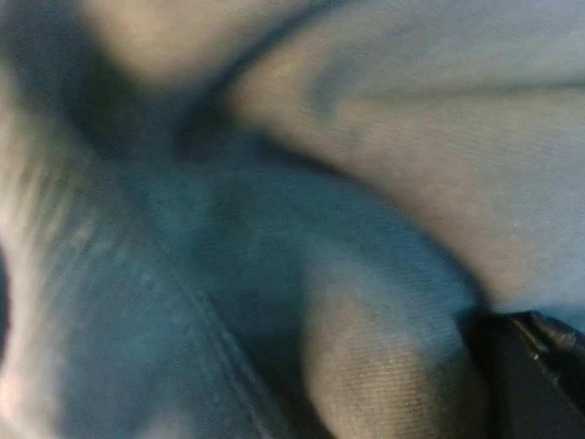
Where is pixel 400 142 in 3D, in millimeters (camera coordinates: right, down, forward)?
(21, -15, 107)

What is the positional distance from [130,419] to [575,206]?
0.094 meters

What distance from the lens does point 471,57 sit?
0.107m

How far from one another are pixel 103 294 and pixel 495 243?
0.244 ft

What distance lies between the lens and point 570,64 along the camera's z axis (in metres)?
0.108

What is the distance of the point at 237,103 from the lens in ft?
0.360

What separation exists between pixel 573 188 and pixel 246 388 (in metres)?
0.073

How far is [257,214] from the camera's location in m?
0.109

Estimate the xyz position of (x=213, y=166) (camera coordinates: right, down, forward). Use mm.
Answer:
(-16, -11, 112)

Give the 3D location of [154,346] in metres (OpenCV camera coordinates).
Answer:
(-0.026, 0.023, 0.103)

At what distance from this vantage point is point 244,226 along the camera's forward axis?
4.29 inches

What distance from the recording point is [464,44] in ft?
0.349

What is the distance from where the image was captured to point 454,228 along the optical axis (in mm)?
108

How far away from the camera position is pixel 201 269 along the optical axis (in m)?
0.108

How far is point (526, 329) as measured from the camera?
0.107 metres

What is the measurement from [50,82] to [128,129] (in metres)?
0.016

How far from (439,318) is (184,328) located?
4.8 centimetres

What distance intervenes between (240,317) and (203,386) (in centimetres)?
1.4
